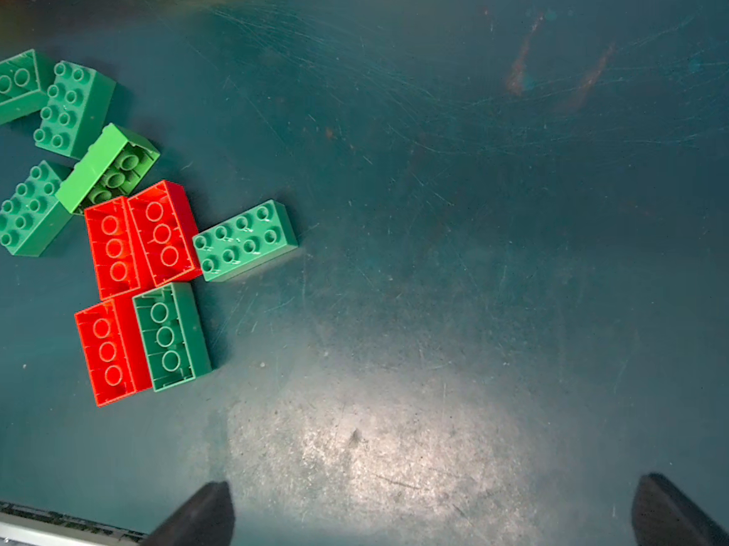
**Question:** To slide the green lego at (254, 237) away from the centre of the photo, which side of it should I push, right or left?
a. right
b. left
**Answer:** a. right

**Question:** Turning the photo upside down by flipping it top to bottom, on which side would the green lego at (254, 237) appear, right or left?
a. right
b. left
**Answer:** b. left

